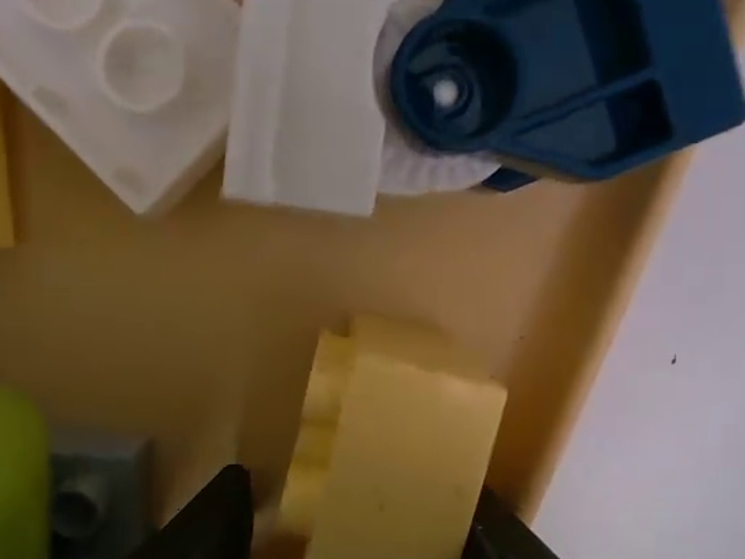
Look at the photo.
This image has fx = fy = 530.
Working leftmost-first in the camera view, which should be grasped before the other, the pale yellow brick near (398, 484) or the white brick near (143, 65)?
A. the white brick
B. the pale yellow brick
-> A
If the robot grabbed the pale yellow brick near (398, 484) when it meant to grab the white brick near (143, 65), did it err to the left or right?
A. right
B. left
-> A
